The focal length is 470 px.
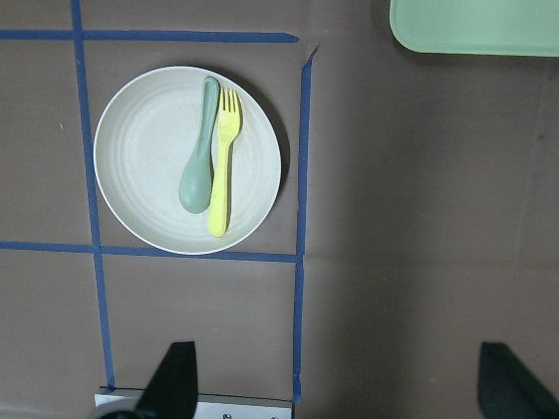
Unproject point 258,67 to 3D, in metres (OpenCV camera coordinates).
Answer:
(-0.022, -0.148, 0.482)

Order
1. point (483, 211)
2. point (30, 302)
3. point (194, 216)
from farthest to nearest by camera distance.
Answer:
point (30, 302) → point (194, 216) → point (483, 211)

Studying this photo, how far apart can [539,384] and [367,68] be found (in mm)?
402

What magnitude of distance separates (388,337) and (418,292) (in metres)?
0.068

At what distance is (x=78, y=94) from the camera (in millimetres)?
510

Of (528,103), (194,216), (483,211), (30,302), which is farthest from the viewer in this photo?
(30,302)

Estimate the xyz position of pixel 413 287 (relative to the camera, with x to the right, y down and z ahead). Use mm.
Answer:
(153, 89, 530)

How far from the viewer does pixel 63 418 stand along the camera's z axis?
0.636 meters

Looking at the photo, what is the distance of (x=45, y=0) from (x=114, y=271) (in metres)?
0.305

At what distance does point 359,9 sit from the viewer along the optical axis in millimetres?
453

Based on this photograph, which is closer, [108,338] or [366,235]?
[366,235]

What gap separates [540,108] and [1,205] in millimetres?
607

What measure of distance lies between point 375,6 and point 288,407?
1.548 feet

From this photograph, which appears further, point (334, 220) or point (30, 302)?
point (30, 302)

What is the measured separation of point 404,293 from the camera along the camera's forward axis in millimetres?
533

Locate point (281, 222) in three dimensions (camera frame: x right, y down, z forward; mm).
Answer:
(2, 15, 527)

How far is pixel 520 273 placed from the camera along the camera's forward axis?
0.511m

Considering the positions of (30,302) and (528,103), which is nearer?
(528,103)

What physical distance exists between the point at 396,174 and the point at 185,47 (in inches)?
10.17

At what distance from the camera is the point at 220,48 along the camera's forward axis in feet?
1.576

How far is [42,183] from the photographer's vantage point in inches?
21.42

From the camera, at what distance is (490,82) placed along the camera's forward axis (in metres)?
0.459

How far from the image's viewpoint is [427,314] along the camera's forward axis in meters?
0.537
